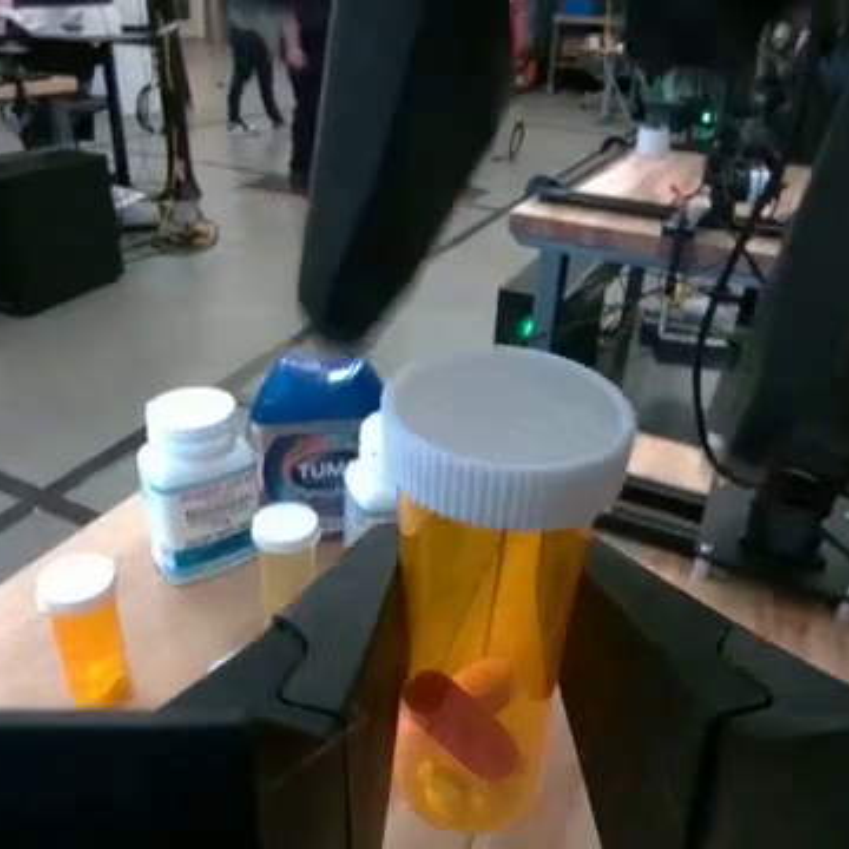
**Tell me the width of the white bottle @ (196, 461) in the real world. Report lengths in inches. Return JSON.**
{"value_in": 2.0}

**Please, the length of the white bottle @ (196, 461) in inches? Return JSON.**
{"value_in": 3.5}

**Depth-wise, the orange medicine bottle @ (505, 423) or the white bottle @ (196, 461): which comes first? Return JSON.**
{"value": "orange medicine bottle"}

